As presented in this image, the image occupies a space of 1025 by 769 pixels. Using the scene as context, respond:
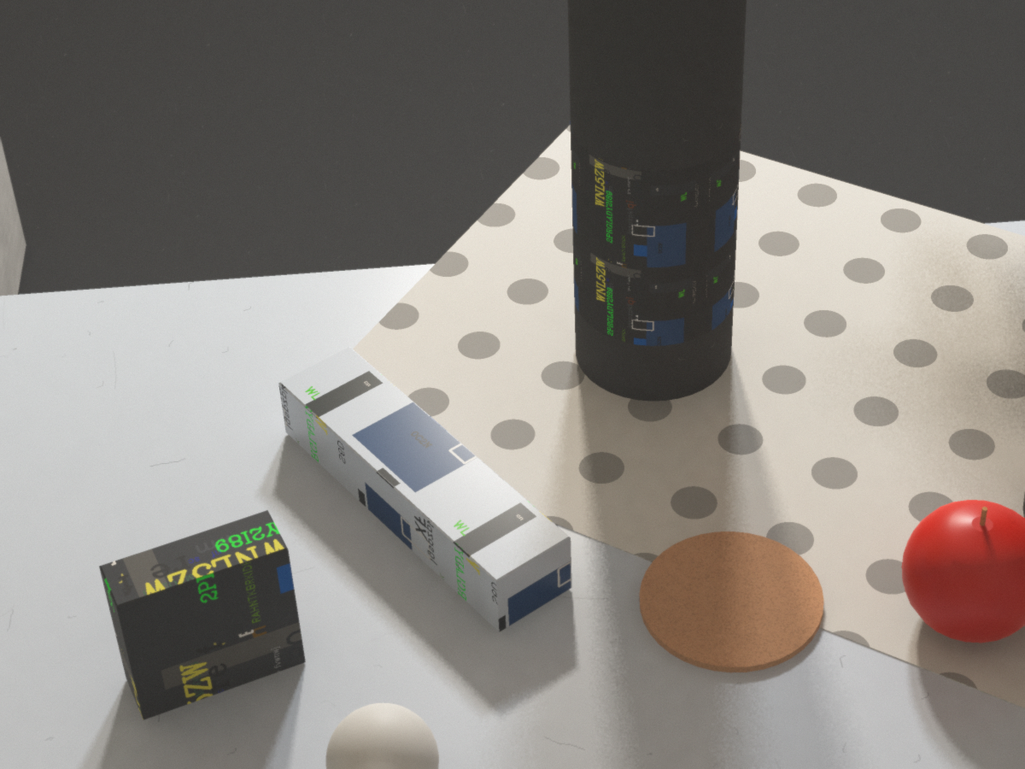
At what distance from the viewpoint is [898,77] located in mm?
2981

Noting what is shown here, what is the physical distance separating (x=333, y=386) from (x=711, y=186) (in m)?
0.23

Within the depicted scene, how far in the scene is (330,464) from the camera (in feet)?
3.66

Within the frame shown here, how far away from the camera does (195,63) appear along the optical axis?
3.08m

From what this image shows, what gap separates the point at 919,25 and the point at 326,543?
86.52 inches

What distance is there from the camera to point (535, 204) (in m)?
1.29

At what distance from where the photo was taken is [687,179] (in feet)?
3.48

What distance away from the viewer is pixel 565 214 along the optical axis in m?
1.29

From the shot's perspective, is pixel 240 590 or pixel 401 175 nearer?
pixel 240 590

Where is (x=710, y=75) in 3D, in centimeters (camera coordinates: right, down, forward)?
(9.6, -15.0, 102.5)

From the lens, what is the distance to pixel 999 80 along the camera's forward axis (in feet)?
9.73

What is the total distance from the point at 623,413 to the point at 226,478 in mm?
217

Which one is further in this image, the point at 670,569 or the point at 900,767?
the point at 670,569

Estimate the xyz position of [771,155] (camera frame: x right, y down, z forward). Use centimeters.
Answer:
(35.1, -31.0, 285.2)

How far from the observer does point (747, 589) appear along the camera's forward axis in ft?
3.42

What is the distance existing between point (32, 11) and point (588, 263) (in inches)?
89.70

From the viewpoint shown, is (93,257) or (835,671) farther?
(93,257)

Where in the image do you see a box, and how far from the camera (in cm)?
(204, 613), 97.4 cm
